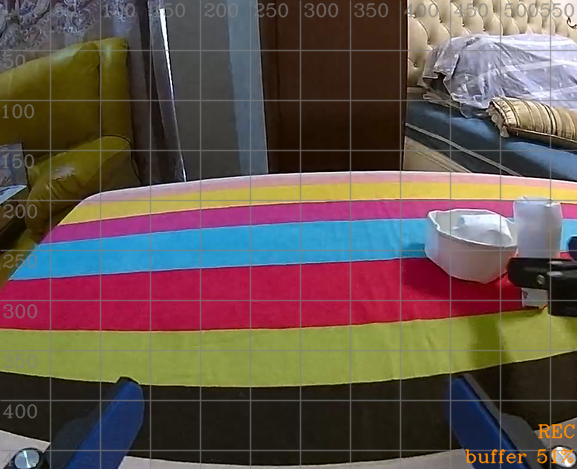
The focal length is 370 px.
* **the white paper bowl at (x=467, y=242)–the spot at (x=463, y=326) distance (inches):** 2.3
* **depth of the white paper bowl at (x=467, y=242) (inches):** 9.0
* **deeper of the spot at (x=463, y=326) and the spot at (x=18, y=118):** spot at (x=18, y=118)
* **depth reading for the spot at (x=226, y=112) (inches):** 56.0
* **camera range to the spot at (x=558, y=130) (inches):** 41.0
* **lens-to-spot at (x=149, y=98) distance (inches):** 57.8
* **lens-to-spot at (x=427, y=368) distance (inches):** 7.1
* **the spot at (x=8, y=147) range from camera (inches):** 38.6
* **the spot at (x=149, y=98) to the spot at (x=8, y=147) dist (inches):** 26.0
